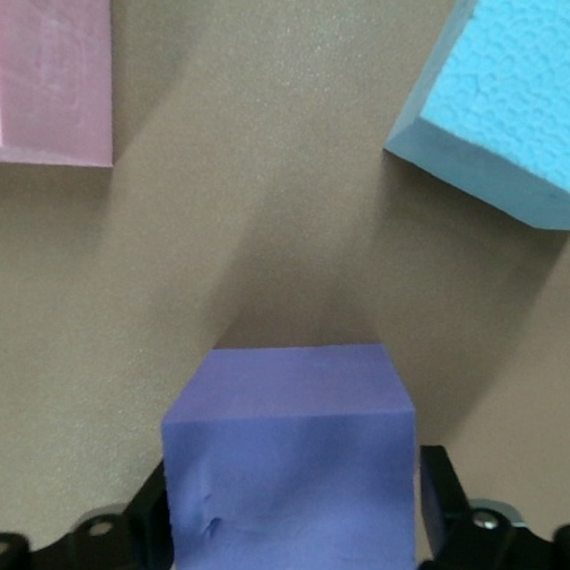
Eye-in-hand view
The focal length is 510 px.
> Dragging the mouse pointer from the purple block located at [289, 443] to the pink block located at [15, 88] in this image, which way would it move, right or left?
left
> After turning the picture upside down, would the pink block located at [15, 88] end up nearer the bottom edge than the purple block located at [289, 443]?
yes
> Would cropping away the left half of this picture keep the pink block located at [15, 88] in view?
no
